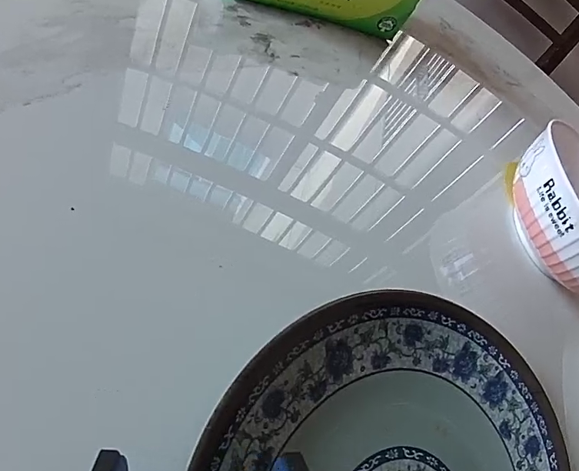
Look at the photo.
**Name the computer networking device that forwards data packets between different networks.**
A router

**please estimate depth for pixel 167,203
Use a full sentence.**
Judging by eye, pixel 167,203 is 18.8 cm from the camera.

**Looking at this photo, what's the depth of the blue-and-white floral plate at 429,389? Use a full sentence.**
Seen from the camera, the blue-and-white floral plate at 429,389 lies at a depth of 18.4 cm.

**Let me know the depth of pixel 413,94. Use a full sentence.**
The depth of pixel 413,94 is 32.4 cm.

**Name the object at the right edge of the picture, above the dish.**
A paper cup

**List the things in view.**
A floral-patterned dish, a white and pink cup and part of a green package are on a shiny white surface, with the dark tips of a gripper at the bottom edge.

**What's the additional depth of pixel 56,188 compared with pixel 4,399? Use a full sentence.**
Seen from the camera, pixel 56,188 lies further off than pixel 4,399 by about 4.7 cm.

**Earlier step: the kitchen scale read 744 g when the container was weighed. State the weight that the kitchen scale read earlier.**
The kitchen scale read 744 g.

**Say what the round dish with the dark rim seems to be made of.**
It seems to be made of glazed ceramic.

